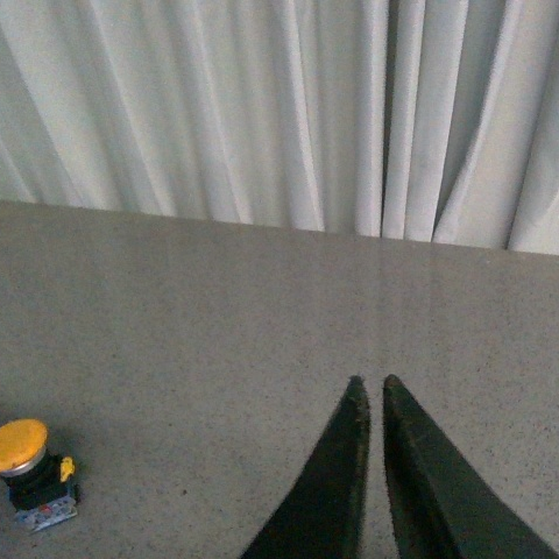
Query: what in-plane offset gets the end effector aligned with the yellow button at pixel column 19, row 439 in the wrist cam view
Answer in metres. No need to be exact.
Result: left 0.21 m, then down 0.16 m
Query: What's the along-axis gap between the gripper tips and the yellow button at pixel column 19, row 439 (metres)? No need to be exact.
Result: around 0.13 m
